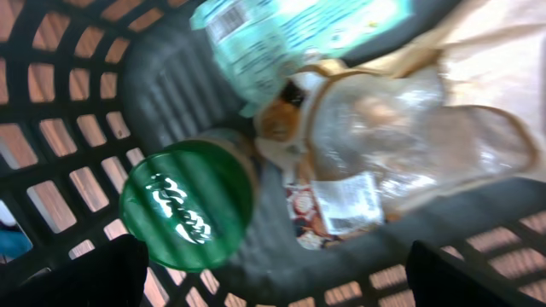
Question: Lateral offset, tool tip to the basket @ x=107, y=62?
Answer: left by 11.0 cm

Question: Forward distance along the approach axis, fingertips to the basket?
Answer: around 11.7 cm

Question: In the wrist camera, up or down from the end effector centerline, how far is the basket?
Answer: up by 4.7 cm

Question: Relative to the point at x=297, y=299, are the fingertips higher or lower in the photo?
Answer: higher

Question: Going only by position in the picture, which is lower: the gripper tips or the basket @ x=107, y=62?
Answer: the gripper tips

